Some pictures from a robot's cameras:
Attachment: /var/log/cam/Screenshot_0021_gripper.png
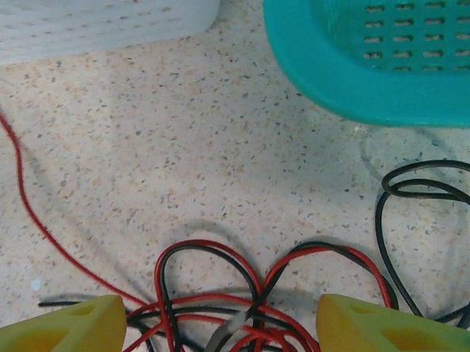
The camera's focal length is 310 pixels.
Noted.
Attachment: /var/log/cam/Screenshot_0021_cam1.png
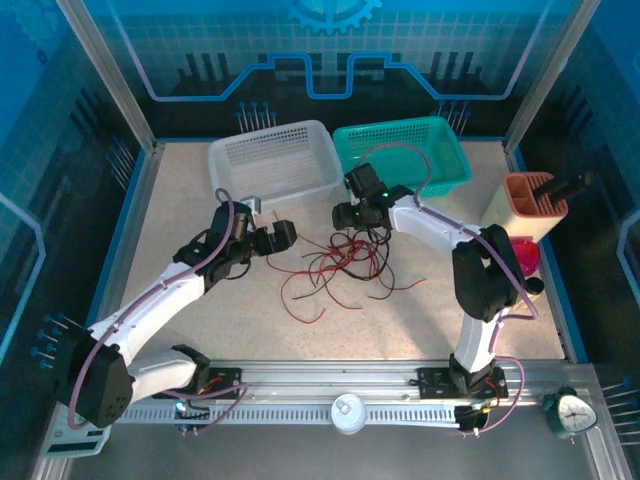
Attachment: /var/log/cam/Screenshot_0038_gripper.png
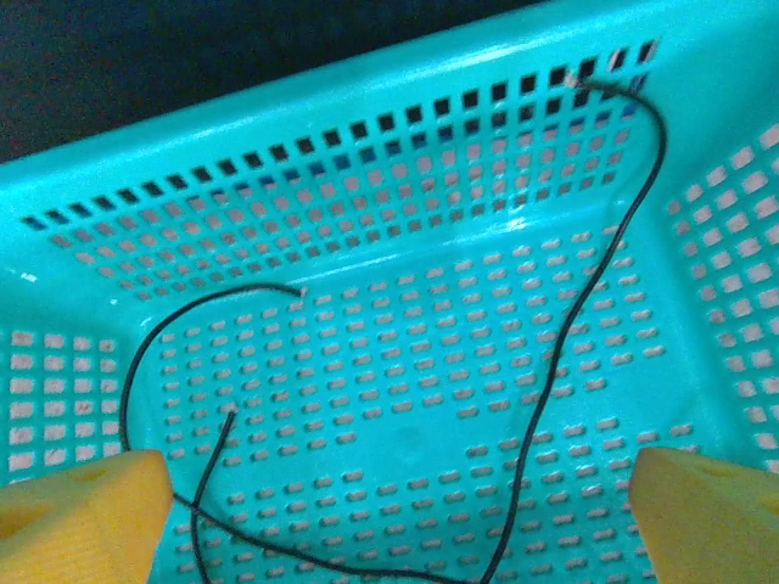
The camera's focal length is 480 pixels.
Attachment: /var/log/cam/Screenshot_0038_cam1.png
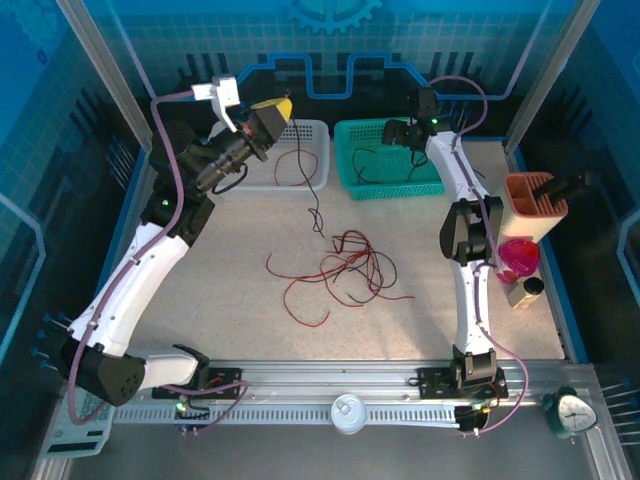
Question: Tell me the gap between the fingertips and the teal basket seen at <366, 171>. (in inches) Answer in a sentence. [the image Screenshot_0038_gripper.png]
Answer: The teal basket seen at <366, 171> lies roughly 5.3 inches from the fingertips.

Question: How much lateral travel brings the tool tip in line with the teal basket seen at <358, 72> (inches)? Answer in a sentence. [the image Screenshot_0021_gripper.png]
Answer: The left/right gap between the gripper fingers and the teal basket seen at <358, 72> measures 1.3 inches to the right.

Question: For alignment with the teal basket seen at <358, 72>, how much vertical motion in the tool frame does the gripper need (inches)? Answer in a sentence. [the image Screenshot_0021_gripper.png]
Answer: In the wrist view, the vertical jog that puts the tool tip in line with the teal basket seen at <358, 72> is 2.6 inches up.

